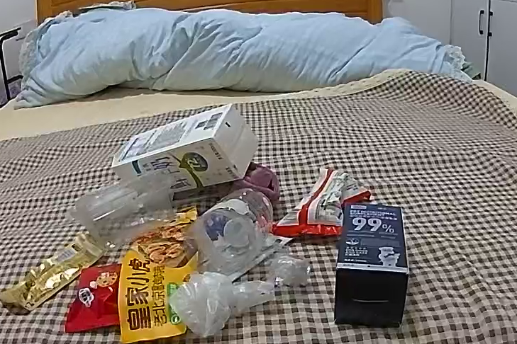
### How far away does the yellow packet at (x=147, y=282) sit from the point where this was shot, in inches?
About 15.0 inches

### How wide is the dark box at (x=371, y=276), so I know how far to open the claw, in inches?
About 2.3 inches

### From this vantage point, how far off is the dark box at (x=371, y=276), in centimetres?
About 35.0 centimetres

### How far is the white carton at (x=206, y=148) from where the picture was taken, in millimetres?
About 508 millimetres

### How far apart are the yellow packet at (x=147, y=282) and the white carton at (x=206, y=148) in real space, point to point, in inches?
About 7.7 inches

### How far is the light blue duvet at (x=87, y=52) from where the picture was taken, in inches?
About 48.4 inches

